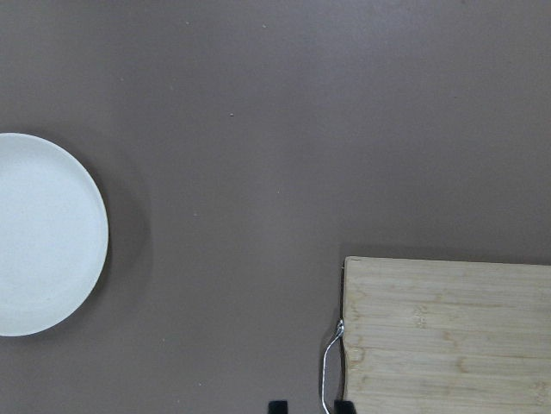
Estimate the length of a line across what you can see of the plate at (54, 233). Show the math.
Real size ~ 17.6 cm
Opposite edges: (54, 144), (54, 324)
Size in pixels = 324 - 144 = 180 px
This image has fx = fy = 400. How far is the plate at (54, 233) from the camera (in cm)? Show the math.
Distance from the camera = focal length * real size / size in pixels = 400 * 17.6 / 180 = 39.1 cm
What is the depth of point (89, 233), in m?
0.407
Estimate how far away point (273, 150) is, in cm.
40.6
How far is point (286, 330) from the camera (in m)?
0.402
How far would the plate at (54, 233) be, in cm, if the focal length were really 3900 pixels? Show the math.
Distance from the camera = focal length * real size / size in pixels = 3900 * 17.6 / 180 = 381.3 cm
